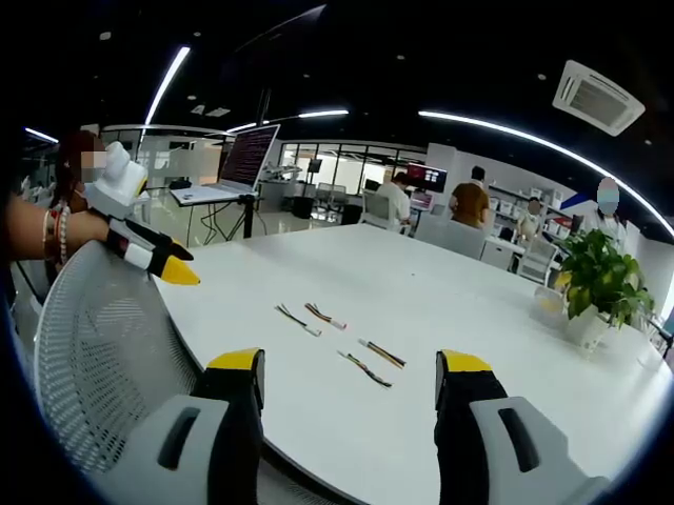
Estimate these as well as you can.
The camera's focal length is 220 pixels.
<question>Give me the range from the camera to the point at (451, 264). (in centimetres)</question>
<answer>87.5 centimetres.</answer>
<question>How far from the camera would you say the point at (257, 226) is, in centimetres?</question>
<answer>380.6 centimetres.</answer>
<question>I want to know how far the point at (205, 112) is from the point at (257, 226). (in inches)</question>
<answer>148.4 inches.</answer>
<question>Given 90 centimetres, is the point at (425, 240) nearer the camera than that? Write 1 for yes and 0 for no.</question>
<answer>0</answer>
